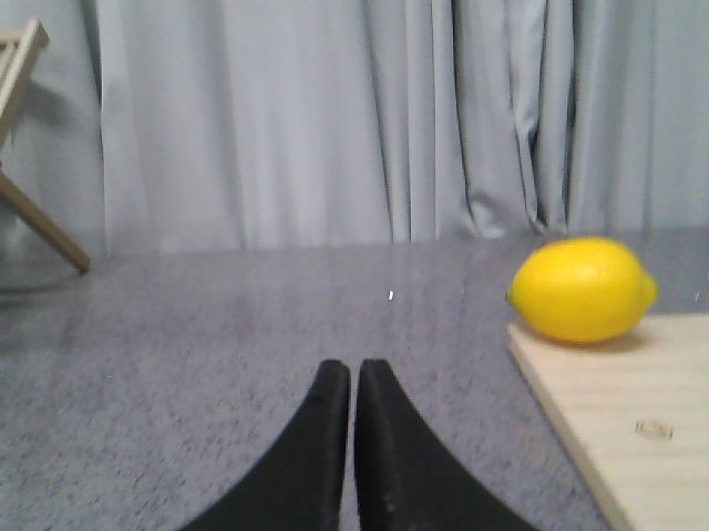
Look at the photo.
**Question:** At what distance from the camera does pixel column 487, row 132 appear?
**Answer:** Approximately 67.8 cm

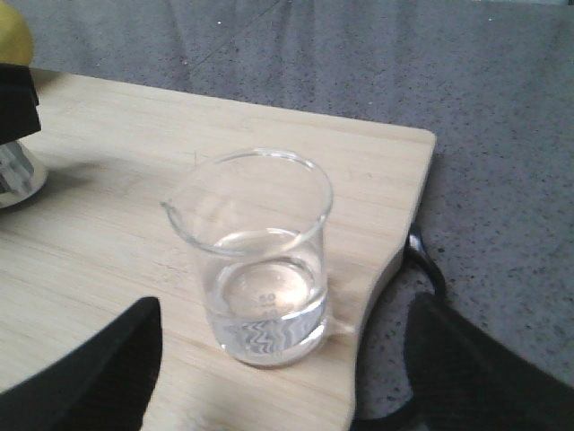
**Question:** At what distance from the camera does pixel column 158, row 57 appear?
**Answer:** Approximately 42.2 cm

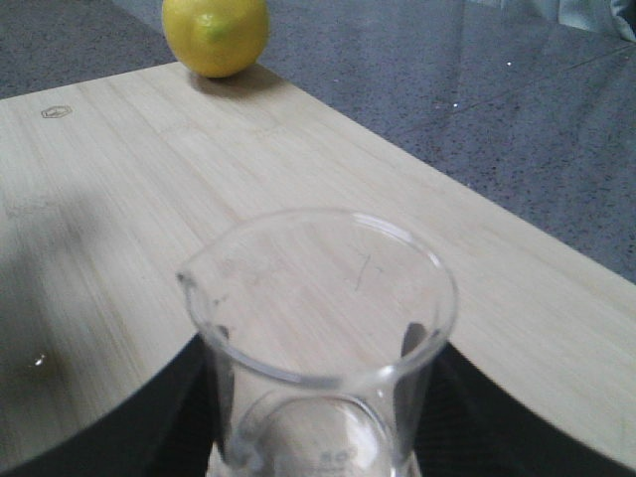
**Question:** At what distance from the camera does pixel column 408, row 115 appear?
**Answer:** Approximately 32.4 cm

